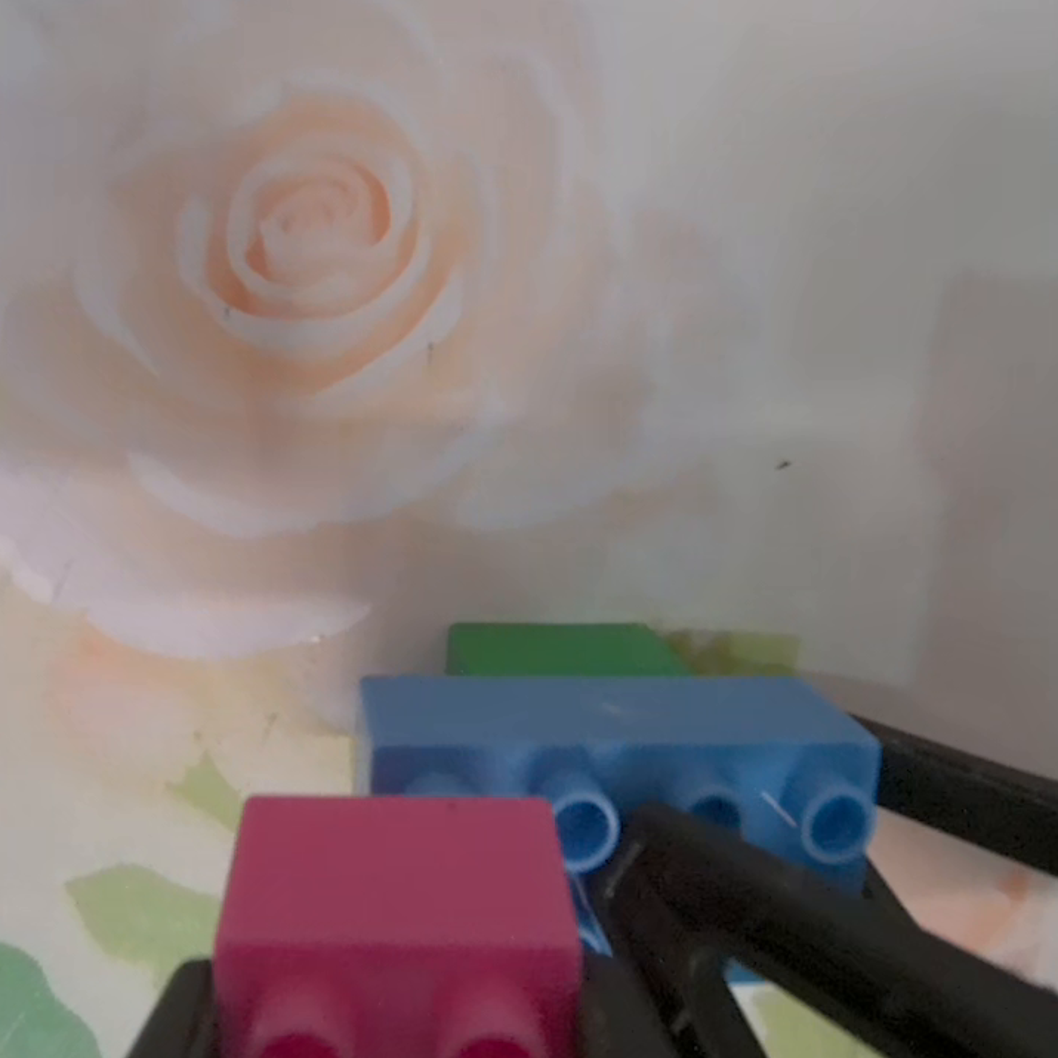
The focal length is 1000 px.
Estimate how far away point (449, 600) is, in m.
0.156
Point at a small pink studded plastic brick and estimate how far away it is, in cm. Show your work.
Location: (398, 943)
Endpoints: (222, 1028), (571, 1028)
Apparent span = 571 - 222 = 349 px
Physical span: about 3.0 cm
Depth = focal length * physical span / apparent span = 1000 * 3.0 / 349 = 8.6 cm
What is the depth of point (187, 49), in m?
0.137
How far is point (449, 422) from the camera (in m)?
0.151
